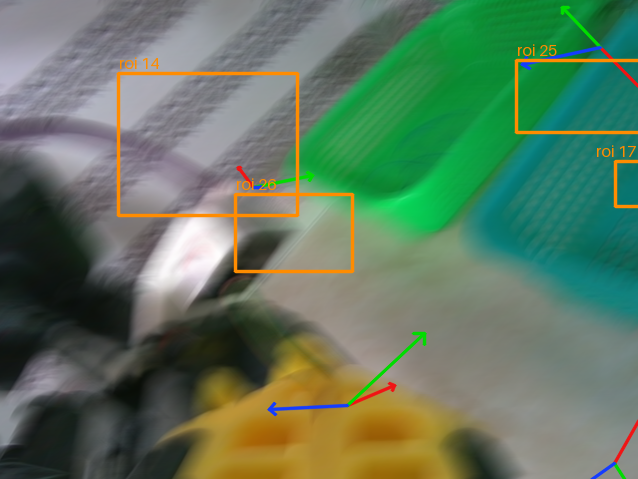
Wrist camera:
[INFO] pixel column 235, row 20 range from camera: 0.64m
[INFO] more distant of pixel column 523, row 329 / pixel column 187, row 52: pixel column 187, row 52
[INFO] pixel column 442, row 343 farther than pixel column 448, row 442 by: 0.29m
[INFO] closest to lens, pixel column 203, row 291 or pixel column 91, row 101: pixel column 203, row 291
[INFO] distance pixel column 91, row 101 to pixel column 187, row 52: 0.17m
